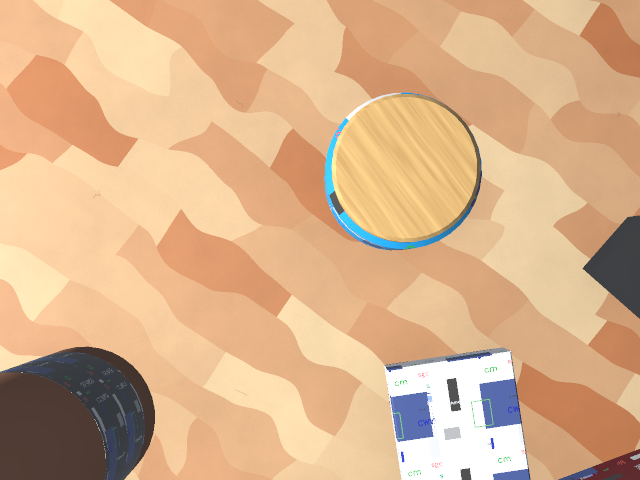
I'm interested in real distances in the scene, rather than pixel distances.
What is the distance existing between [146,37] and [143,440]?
247 mm

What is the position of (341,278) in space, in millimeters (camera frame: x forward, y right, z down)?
(679, 13, 24)

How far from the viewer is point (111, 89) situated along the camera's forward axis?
2.234 feet

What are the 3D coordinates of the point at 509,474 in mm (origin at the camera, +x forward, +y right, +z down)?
(646, 112, 139)

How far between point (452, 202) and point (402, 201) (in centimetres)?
2.6

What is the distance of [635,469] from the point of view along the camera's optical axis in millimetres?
637

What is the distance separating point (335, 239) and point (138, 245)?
0.122m

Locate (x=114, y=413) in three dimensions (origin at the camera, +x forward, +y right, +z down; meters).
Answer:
(0.565, -0.106, 0.090)

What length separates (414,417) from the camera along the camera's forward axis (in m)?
0.647

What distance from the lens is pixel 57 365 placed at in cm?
56.7

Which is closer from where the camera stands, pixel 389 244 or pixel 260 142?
pixel 389 244

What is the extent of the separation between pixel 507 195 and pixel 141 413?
25.9 centimetres

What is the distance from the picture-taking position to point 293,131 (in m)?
0.680

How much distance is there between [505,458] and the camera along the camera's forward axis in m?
0.647

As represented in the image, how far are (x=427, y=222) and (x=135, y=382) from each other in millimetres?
207

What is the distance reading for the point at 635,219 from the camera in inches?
25.77

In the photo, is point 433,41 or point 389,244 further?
point 433,41

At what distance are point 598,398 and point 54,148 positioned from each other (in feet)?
1.220

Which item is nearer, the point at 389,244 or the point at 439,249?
the point at 389,244

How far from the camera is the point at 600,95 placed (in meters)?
0.681

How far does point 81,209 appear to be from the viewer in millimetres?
680
